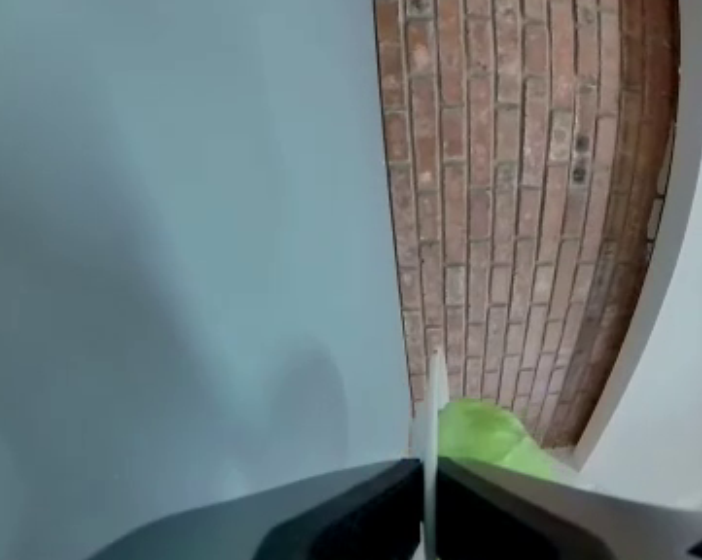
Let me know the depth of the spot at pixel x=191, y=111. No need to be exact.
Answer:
About 0.13 m
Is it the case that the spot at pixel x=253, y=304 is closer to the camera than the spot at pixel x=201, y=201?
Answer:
No
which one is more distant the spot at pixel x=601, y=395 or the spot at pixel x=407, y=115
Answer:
The spot at pixel x=601, y=395
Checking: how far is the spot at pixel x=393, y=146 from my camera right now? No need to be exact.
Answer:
About 0.60 m
